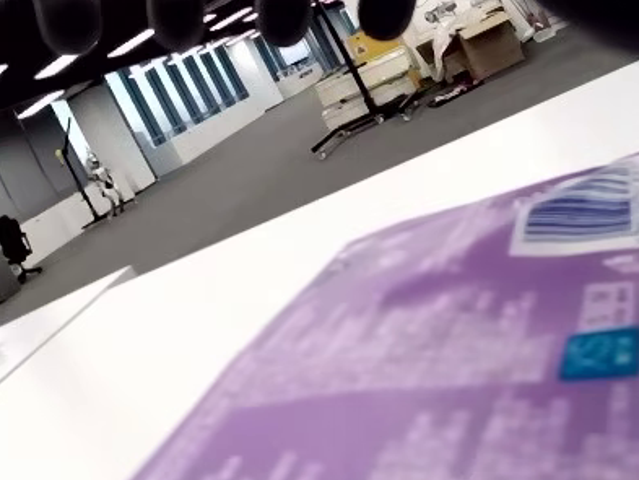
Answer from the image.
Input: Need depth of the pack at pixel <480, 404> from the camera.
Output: The pack at pixel <480, 404> sits about 7.4 cm away.
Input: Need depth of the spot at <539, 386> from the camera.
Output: The spot at <539, 386> sits about 7.3 cm away.
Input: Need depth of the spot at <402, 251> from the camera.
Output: The spot at <402, 251> sits about 12.8 cm away.
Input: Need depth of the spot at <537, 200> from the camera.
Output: The spot at <537, 200> sits about 12.3 cm away.
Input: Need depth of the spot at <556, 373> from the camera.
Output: The spot at <556, 373> sits about 7.4 cm away.
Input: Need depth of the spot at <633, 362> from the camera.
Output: The spot at <633, 362> sits about 7.1 cm away.
